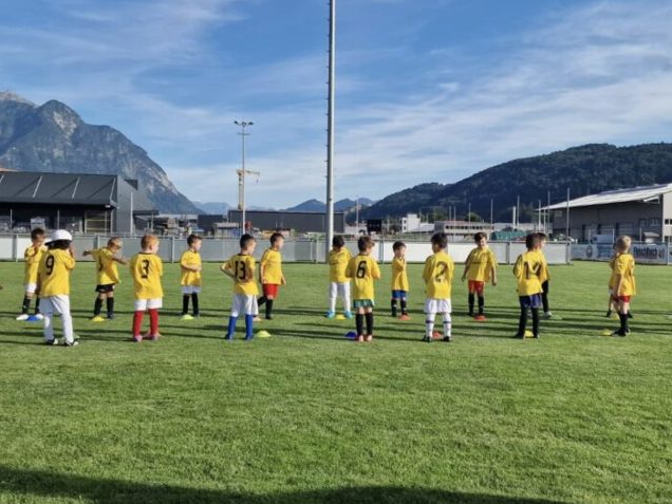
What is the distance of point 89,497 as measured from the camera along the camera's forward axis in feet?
11.4

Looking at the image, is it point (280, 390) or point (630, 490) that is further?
point (280, 390)

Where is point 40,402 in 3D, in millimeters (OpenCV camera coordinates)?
(-2669, 1356, 5412)

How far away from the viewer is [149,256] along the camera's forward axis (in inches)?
364

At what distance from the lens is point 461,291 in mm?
18697

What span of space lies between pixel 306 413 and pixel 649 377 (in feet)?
13.2

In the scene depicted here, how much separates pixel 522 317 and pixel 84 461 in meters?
7.26

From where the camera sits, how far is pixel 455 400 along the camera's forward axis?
5.61m

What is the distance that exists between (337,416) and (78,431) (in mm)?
2039

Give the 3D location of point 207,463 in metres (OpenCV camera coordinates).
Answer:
(-0.85, 1.41, 3.99)

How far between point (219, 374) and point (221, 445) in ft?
7.65

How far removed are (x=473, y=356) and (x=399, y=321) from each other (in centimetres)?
378

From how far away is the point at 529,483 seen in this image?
12.4 ft

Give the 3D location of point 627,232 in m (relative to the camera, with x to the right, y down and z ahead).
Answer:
(37.54, -2.44, 78.09)

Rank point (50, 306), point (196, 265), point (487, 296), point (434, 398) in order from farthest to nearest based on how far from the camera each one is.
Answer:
point (487, 296) → point (196, 265) → point (50, 306) → point (434, 398)

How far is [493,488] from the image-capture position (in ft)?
12.1

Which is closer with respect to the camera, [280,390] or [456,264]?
[280,390]

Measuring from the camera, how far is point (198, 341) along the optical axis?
29.5 ft

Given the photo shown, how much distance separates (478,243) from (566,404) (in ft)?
25.1

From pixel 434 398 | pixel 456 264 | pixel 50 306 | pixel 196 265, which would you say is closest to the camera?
pixel 434 398

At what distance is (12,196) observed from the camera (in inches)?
2238

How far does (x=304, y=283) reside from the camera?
2089 cm

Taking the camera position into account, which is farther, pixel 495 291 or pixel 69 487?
pixel 495 291
